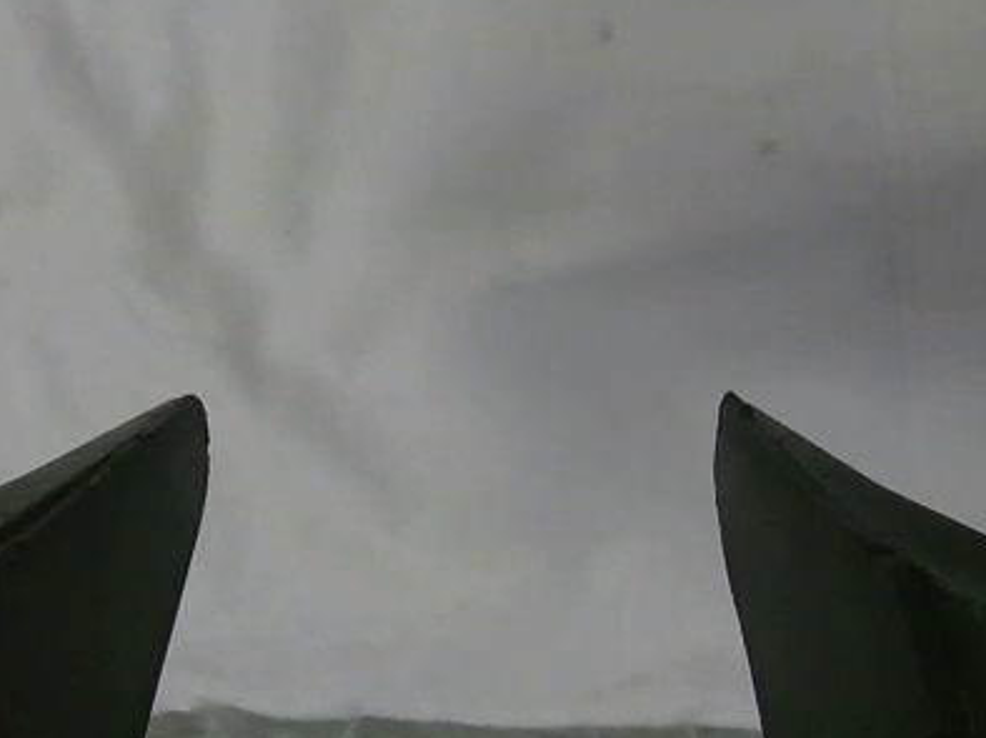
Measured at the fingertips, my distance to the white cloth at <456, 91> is 0.069 m.
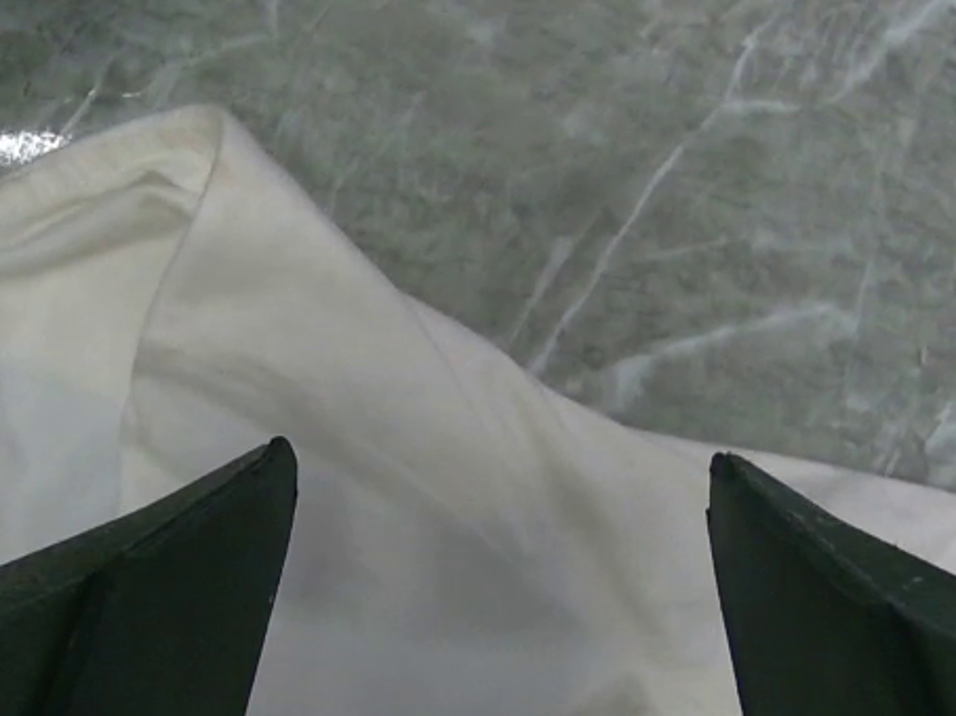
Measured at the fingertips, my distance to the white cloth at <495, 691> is 0.121 m.
